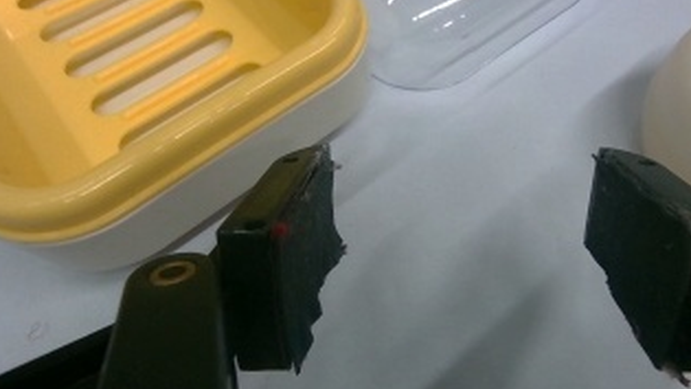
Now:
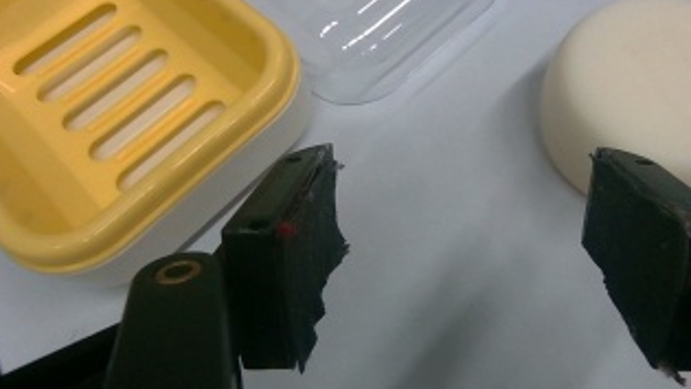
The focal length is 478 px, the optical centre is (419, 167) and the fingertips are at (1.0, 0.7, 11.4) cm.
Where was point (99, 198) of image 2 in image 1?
[94, 157]
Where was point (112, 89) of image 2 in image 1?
[132, 37]
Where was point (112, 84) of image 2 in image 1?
[133, 32]
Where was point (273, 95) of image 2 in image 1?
[326, 60]
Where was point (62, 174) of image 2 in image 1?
[54, 126]
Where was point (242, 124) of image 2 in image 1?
[278, 90]
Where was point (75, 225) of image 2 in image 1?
[57, 181]
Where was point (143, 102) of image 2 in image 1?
[166, 55]
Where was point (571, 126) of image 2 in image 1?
out of view
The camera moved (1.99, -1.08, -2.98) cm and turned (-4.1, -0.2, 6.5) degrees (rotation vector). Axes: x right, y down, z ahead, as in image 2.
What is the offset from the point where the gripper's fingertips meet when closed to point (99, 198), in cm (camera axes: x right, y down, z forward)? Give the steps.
Same point in image 1: (94, 157)
Lens distortion: small
Corrected for the turn = (94, 157) rotated by (4.1, 0.2, -6.5) degrees = (95, 160)
Disparity in y = 160 − 198 = -38 px
Pixels from centre = 160 − 167 = -7 px
Depth = (focal length × move down − pixels from centre × move ahead) ÷ disparity = (478 × (-1.08) − (-7) × (-2.98)) ÷ (-38) = (-516.24 − 20.86) ÷ (-38) = -537.1 ÷ (-38) = 14.1 cm
Right of the camera = (x − centre x) × depth ÷ focal length = (99 − 419) × 14.1 ÷ 478 = -9.4 cm
Down from the camera = (y − centre y) × depth ÷ focal length = (198 − 167) × 14.1 ÷ 478 = 0.9 cm
Offset = (right, down, depth) − fingertips = (-9.4, 0.9, 14.1) − (1.0, 0.7, 11.4) = (-10.4, 0.2, 2.7) cm
Is that point where the fingertips would close? no
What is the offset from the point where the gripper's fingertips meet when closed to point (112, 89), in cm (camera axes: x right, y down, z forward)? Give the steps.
Same point in image 1: (132, 37)
Lens distortion: small
Corrected for the turn = (132, 37) rotated by (4.1, 0.2, -6.5) degrees = (114, 34)
Disparity in y = 34 − 89 = -55 px
Pixels from centre = 34 − 167 = -133 px
Depth = (focal length × move down − pixels from centre × move ahead) ÷ disparity = (478 × (-1.08) − (-133) × (-2.98)) ÷ (-55) = (-516.24 − 396.34) ÷ (-55) = -912.58 ÷ (-55) = 16.6 cm
Right of the camera ≈ -10.8 cm
Down from the camera ≈ -2.8 cm
Offset = (right, down, depth) − fingertips = (-10.8, -2.8, 16.6) − (1.0, 0.7, 11.4) = (-11.8, -3.5, 5.2) cm
Is that point where the fingertips would close? no
